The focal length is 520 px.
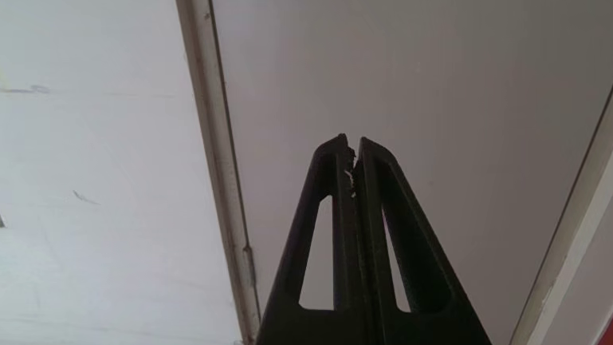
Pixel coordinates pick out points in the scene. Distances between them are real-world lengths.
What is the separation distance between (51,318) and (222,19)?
81.2 cm

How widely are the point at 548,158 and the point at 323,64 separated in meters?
0.344

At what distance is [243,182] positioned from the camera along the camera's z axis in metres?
0.843

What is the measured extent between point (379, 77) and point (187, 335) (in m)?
0.704

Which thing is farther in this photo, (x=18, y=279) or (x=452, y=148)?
(x=18, y=279)

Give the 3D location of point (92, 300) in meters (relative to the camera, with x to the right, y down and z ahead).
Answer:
(-0.436, 0.260, 1.057)

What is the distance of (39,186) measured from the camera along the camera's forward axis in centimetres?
86.7

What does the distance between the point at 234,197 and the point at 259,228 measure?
0.248 ft

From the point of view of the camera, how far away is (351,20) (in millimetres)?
650

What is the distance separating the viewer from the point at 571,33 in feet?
2.038

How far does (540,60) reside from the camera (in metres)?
0.646

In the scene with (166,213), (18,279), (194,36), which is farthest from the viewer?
(18,279)

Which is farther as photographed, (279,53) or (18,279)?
(18,279)

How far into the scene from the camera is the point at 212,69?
2.361ft

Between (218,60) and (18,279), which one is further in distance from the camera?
(18,279)

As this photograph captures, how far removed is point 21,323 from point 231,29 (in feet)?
2.903

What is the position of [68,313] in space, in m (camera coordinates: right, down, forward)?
(-0.503, 0.298, 1.098)

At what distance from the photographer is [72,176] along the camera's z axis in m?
0.840

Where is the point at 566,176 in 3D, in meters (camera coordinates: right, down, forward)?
(0.373, 0.006, 0.749)

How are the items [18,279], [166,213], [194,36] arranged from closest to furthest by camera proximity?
[194,36], [166,213], [18,279]

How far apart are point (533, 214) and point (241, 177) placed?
45.8 cm

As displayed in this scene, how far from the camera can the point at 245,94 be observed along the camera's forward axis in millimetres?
739

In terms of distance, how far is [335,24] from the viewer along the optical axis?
0.656m
